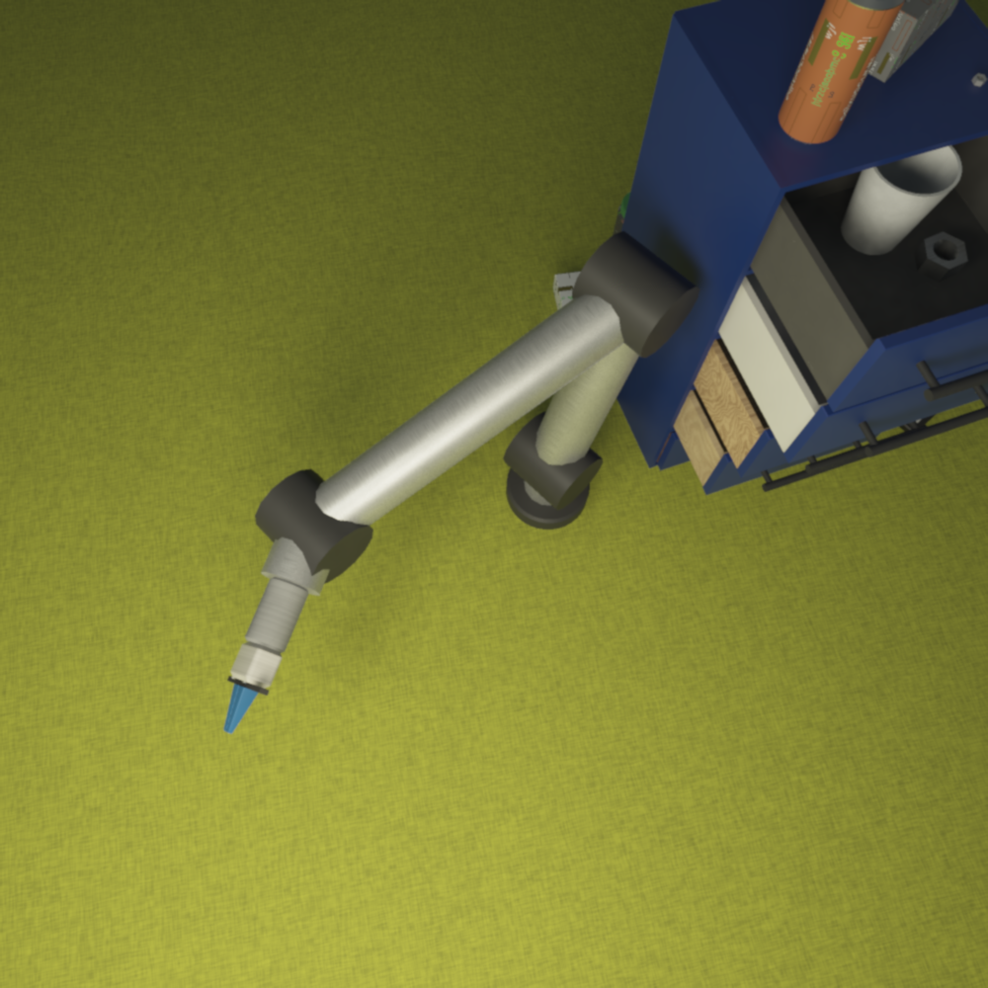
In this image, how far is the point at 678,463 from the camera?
1224 millimetres

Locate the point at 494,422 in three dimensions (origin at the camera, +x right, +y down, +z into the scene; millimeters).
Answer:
(1, -77, 888)

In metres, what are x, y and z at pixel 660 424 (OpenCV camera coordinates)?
(0.228, -0.095, 1.135)

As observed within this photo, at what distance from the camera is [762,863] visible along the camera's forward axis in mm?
1032

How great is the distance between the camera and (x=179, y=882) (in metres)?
1.011

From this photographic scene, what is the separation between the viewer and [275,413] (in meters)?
1.258

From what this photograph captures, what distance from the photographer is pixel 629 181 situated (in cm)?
144.4

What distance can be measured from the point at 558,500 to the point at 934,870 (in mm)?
655

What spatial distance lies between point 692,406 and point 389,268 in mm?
588

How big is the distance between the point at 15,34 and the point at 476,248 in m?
0.991

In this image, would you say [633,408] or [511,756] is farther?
[633,408]

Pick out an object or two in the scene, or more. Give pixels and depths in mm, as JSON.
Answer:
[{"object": "cup", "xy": [894, 207], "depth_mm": 745}]

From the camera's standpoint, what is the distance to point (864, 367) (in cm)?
68.4

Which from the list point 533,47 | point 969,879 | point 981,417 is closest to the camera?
point 981,417

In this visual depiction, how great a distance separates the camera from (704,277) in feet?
2.887

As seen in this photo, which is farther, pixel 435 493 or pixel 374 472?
pixel 435 493

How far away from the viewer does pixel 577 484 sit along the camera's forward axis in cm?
108.9

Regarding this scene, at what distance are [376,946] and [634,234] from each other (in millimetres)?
914
